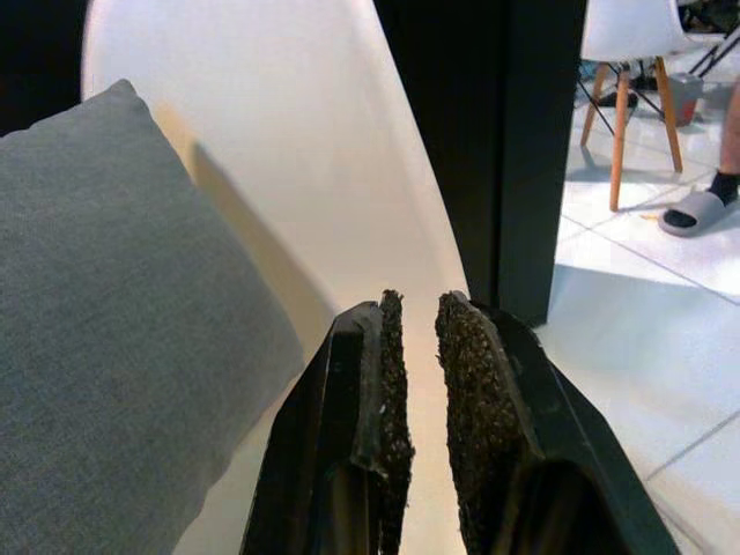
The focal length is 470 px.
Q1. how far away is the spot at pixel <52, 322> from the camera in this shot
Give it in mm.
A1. 220 mm.

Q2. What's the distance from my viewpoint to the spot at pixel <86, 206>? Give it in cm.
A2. 26.7 cm.

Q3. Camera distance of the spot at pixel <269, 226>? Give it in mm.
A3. 454 mm.

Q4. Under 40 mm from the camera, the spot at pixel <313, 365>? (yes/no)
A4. No.

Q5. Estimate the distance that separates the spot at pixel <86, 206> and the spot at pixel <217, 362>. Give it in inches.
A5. 4.6 in.

